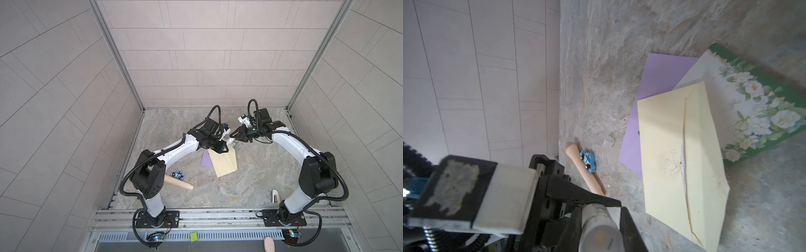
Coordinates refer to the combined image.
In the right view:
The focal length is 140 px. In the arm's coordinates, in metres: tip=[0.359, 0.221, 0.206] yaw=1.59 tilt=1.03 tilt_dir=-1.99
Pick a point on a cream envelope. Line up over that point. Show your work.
Cream envelope: at (675, 163)
Going straight down, the gripper lands at: (703, 168)
Gap right in the picture ≈ -0.040 m
Gap up in the picture ≈ -0.004 m
Picture right, in the arm's axes = (cos(yaw), sin(yaw)) = (cos(1.59), sin(1.59)) = (-0.019, 1.000)
Picture up, in the arm's axes = (-sin(yaw), cos(yaw)) = (-1.000, -0.019)
Move = gap right × picture right + gap up × picture up = -0.040 × (-0.019, 1.000) + (-0.004) × (-1.000, -0.019) = (0.005, -0.040) m
Goal = tip + move = (0.359, 0.221) + (0.005, -0.040) = (0.364, 0.181) m
Distance to move = √(0.005² + (-0.040)²) = 0.040 m
Lined up to begin with (within 0.02 m)? 0.040 ≥ 0.02, so no
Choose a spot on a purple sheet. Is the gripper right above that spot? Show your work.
Purple sheet: at (660, 87)
Going straight down, the gripper lands at: (703, 168)
Gap right in the picture ≈ -0.072 m
Gap up in the picture ≈ 0.112 m
Picture right, in the arm's axes = (cos(yaw), sin(yaw)) = (cos(1.59), sin(1.59)) = (-0.019, 1.000)
Picture up, in the arm's axes = (-sin(yaw), cos(yaw)) = (-1.000, -0.019)
Move = gap right × picture right + gap up × picture up = -0.072 × (-0.019, 1.000) + 0.112 × (-1.000, -0.019) = (-0.111, -0.074) m
Goal = tip + move = (0.359, 0.221) + (-0.111, -0.074) = (0.248, 0.147) m
Distance to move = √((-0.111)² + (-0.074)²) = 0.133 m
Lined up (within 0.02 m)? 0.133 ≥ 0.02, so no
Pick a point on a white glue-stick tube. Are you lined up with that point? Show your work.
White glue-stick tube: at (599, 229)
Going straight down, the gripper lands at: (703, 168)
Gap right in the picture ≈ 0.014 m (as if seen from straight overhead; perspective puts the point's pixel left of the landing spot)
Gap up in the picture ≈ 0.004 m
Picture right, in the arm's axes = (cos(yaw), sin(yaw)) = (cos(1.59), sin(1.59)) = (-0.019, 1.000)
Picture up, in the arm's axes = (-sin(yaw), cos(yaw)) = (-1.000, -0.019)
Move = gap right × picture right + gap up × picture up = 0.014 × (-0.019, 1.000) + 0.004 × (-1.000, -0.019) = (-0.004, 0.014) m
Goal = tip + move = (0.359, 0.221) + (-0.004, 0.014) = (0.355, 0.235) m
Distance to move = √((-0.004)² + 0.014²) = 0.015 m
Lined up (within 0.02 m)? 0.015 < 0.02, so yes
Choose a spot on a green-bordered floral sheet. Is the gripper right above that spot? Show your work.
Green-bordered floral sheet: at (752, 98)
Going straight down, the gripper lands at: (703, 168)
Gap right in the picture ≈ 0.039 m
Gap up in the picture ≈ 0.082 m
Picture right, in the arm's axes = (cos(yaw), sin(yaw)) = (cos(1.59), sin(1.59)) = (-0.019, 1.000)
Picture up, in the arm's axes = (-sin(yaw), cos(yaw)) = (-1.000, -0.019)
Move = gap right × picture right + gap up × picture up = 0.039 × (-0.019, 1.000) + 0.082 × (-1.000, -0.019) = (-0.083, 0.037) m
Goal = tip + move = (0.359, 0.221) + (-0.083, 0.037) = (0.276, 0.258) m
Distance to move = √((-0.083)² + 0.037²) = 0.091 m
Lined up (within 0.02 m)? 0.091 ≥ 0.02, so no
